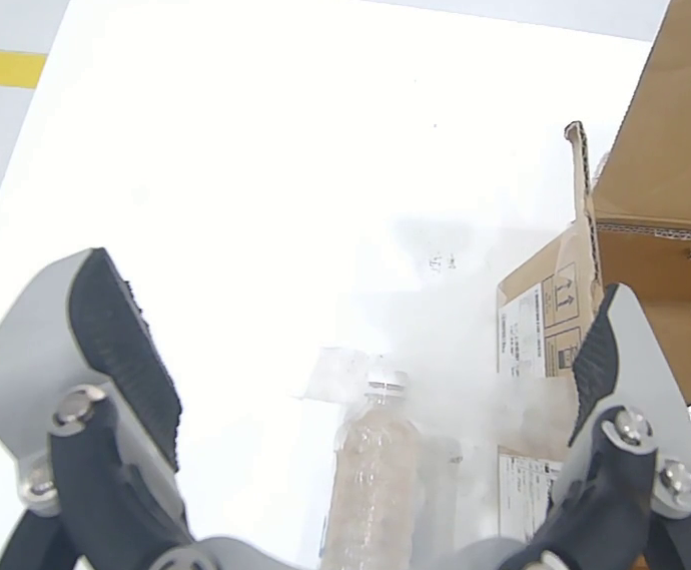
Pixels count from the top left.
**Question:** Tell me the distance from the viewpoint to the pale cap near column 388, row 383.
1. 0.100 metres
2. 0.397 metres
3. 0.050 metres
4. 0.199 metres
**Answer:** 2

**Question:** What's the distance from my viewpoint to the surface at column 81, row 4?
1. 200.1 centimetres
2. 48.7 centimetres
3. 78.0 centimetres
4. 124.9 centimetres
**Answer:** 2

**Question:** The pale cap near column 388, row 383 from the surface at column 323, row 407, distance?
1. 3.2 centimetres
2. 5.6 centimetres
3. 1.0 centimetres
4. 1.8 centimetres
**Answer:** 2

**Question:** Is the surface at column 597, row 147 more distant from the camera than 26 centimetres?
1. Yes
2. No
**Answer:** 1

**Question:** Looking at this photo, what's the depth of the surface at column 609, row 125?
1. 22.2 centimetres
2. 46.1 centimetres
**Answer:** 2

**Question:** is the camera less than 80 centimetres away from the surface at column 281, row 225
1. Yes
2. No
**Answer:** 1

